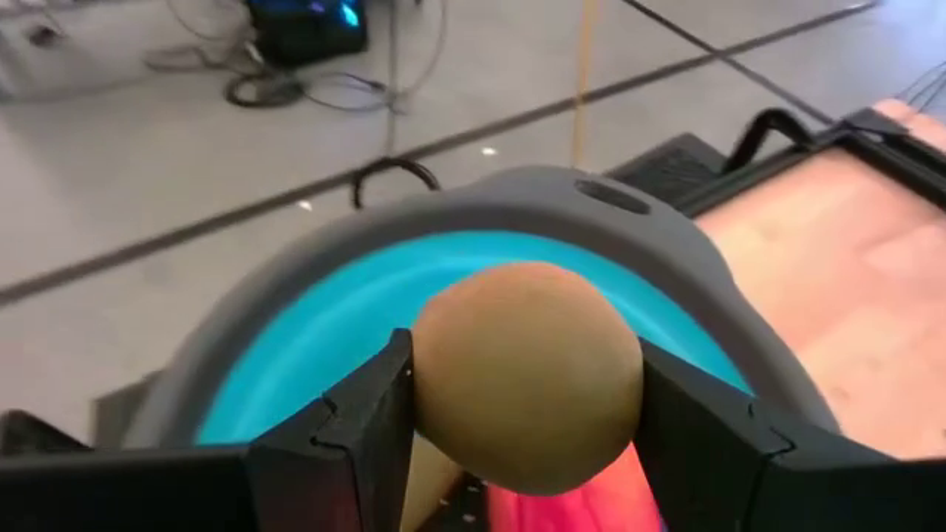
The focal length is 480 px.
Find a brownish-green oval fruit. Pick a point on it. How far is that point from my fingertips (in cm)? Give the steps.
Where the fingertips would meet: pixel (521, 354), depth ~ 11.0 cm
Brownish-green oval fruit: pixel (529, 367), depth ~ 8.6 cm
Ahead = object depth - fingertip depth = 8.6 - 11.0 = -2.4 cm
Right of the fingertips ~ -0.1 cm
Down from the fingertips ~ -0.2 cm
Straight-line distance = sqrt(ahead**2 + right**2 + down**2) = sqrt((-2.4)**2 + (-0.1)**2 + (-0.2)**2) = 2.4 cm
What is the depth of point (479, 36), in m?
2.44
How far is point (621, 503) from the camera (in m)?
0.15
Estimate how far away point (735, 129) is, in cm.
208.8
